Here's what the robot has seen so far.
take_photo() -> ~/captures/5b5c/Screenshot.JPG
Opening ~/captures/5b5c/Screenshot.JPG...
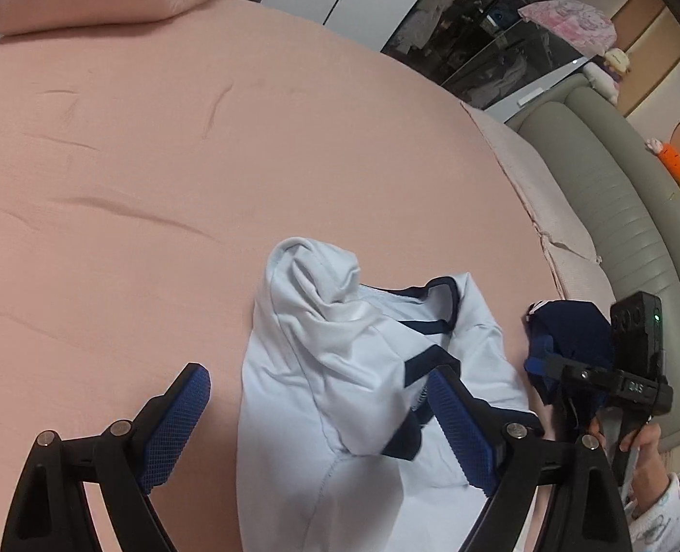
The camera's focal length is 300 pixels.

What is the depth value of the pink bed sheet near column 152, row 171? 8.7 inches
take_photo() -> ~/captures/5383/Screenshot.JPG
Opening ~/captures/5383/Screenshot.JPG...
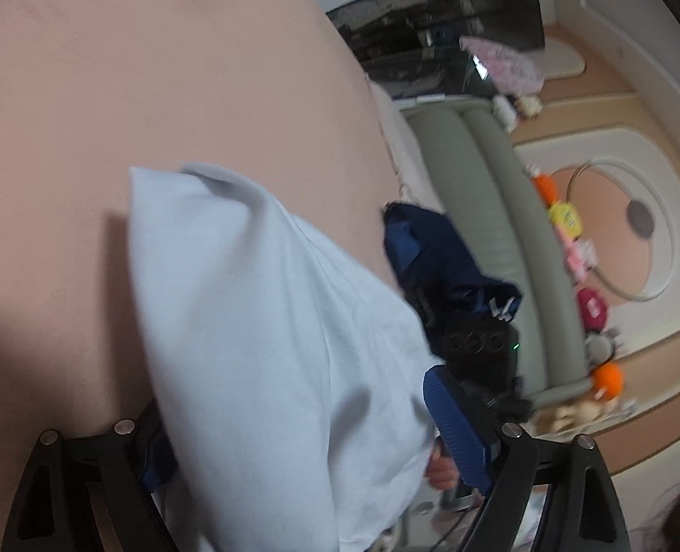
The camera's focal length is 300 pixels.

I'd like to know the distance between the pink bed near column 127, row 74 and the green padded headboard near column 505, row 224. 57.2 inches
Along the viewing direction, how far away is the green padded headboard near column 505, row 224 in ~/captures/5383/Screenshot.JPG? 48.8 inches
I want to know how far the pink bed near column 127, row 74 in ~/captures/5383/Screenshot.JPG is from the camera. 3.9 inches
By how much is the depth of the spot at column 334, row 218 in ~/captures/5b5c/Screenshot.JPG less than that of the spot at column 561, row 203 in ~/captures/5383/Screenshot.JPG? 34.4 inches
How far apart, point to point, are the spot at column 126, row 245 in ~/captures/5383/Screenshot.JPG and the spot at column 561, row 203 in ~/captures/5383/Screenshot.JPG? 65.8 inches
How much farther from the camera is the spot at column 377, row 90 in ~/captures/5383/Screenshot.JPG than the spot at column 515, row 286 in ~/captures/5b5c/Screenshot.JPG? 25.6 inches
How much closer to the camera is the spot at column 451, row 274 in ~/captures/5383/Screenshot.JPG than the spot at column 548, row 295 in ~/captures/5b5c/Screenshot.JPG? 3.1 inches
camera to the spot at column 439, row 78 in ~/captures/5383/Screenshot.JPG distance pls 79.1 inches
